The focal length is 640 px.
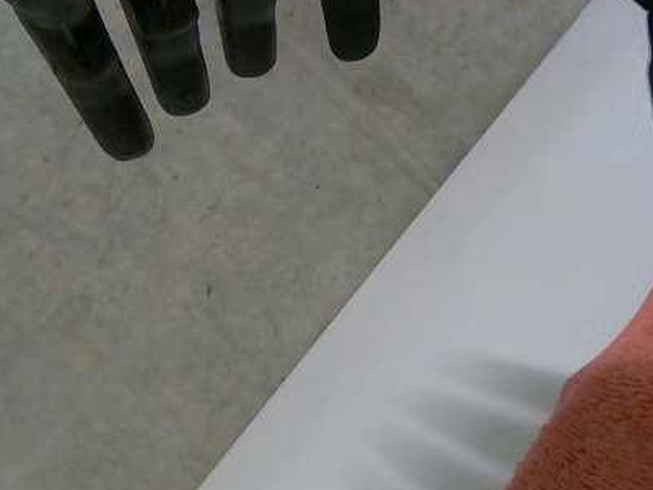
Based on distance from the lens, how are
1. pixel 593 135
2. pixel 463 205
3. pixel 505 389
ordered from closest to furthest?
pixel 505 389 → pixel 593 135 → pixel 463 205

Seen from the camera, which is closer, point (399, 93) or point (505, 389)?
point (505, 389)

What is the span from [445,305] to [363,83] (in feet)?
0.880

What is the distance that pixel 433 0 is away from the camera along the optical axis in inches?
24.18

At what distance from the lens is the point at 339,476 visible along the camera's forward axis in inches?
13.65

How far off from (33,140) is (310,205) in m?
0.223

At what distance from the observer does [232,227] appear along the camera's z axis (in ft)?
1.814

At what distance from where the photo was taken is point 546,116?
0.514 metres

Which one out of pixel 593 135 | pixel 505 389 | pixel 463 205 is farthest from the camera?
pixel 463 205

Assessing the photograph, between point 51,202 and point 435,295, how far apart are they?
1.009 feet

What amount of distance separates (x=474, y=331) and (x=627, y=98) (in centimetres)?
19.7

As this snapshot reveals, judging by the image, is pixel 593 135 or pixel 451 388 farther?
pixel 593 135

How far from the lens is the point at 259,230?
1.835 ft

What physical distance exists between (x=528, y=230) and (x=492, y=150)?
7.45 inches

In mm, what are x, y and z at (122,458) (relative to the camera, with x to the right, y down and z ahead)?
(-165, 174, 519)

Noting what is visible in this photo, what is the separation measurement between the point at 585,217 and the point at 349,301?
0.268 metres

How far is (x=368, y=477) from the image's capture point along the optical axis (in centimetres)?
32.2

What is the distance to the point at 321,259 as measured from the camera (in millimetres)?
573

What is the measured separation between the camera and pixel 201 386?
539 millimetres

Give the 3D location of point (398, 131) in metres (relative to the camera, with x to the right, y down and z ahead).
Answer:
(0.067, -0.105, 0.599)

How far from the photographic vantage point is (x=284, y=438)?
0.453m

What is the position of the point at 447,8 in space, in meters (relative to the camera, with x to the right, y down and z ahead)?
(0.115, -0.223, 0.618)

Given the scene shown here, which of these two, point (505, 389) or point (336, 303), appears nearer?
point (505, 389)
